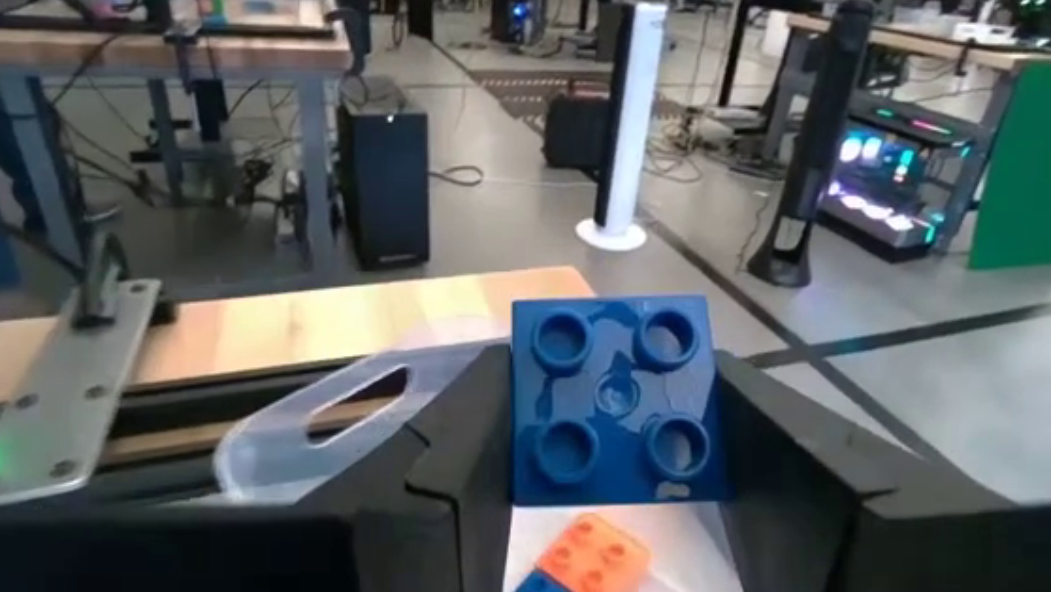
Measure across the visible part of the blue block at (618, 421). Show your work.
Real span: about 2.9 cm
Opposite edges: (615, 300), (621, 501)
Span in pixels = sqrt((621 - 615)^2 + (501 - 300)^2) = 201 px
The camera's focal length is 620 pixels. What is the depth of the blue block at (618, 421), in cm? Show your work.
Distance = focal length * real span / span in pixels = 620 * 2.9 / 201 = 8.9 cm
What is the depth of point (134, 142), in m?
2.66
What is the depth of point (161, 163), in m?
2.50
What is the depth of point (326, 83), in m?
1.44
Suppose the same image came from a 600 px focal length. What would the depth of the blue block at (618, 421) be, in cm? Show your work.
Distance = focal length * real span / span in pixels = 600 * 2.9 / 201 = 8.7 cm
